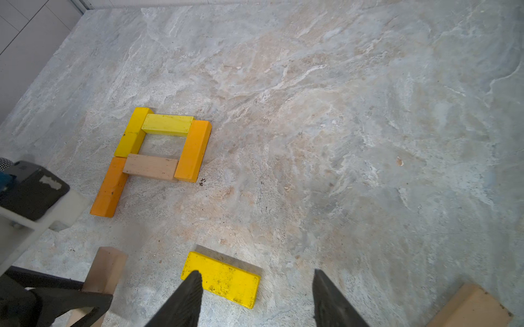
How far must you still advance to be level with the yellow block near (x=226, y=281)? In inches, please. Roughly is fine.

3 inches

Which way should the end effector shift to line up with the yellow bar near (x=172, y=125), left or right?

left

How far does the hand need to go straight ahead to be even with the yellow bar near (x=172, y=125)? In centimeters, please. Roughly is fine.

24 centimeters

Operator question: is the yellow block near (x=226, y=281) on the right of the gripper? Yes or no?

no

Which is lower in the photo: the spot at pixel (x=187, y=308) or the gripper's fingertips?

the spot at pixel (x=187, y=308)

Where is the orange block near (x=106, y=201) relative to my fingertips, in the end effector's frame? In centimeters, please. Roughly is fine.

22 centimeters left, 7 centimeters down, 17 centimeters forward

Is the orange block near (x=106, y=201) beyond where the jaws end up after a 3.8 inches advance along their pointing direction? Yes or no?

yes

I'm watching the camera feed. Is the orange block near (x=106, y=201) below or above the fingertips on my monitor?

above

